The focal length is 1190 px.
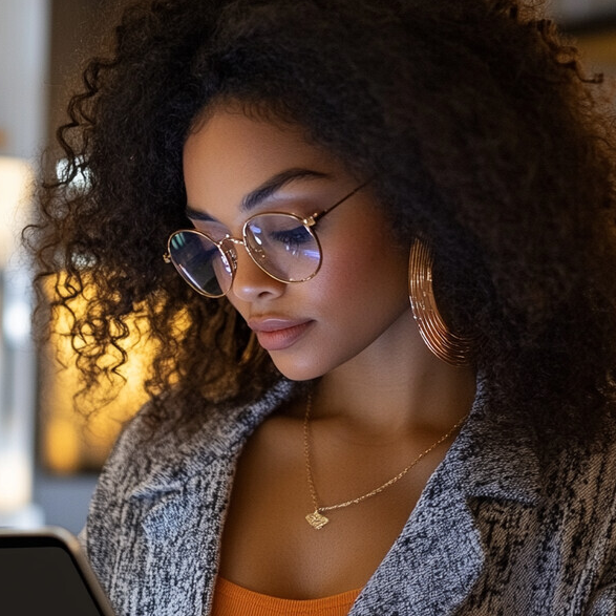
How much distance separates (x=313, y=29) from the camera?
3.29ft

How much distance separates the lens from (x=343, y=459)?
48.5 inches

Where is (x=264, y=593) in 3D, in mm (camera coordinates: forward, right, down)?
(1126, -41, 272)

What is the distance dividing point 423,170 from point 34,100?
7.16 ft

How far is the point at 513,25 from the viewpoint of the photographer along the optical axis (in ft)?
3.51

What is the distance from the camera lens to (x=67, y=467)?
2.92m

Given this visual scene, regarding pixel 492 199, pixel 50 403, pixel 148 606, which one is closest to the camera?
pixel 492 199

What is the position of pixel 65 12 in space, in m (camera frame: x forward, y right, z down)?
(2.93, -0.60, -0.73)

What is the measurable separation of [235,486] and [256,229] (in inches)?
12.7

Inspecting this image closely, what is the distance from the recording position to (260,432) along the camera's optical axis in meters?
1.29

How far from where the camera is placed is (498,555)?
1.06m

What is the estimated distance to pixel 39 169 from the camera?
141cm

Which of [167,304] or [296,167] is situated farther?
[167,304]

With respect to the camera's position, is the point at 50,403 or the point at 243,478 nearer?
the point at 243,478

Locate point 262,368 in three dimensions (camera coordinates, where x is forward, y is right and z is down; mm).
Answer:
(1339, -51, 69)

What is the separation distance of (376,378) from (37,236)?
1.44ft

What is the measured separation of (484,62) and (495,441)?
35cm

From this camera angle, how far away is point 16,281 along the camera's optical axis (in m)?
2.94

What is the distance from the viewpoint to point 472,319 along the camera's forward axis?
112 cm

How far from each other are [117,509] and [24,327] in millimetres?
1785

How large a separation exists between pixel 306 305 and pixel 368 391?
0.22 meters

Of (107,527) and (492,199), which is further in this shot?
(107,527)

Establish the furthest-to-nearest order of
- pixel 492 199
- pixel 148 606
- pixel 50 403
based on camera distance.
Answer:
pixel 50 403, pixel 148 606, pixel 492 199
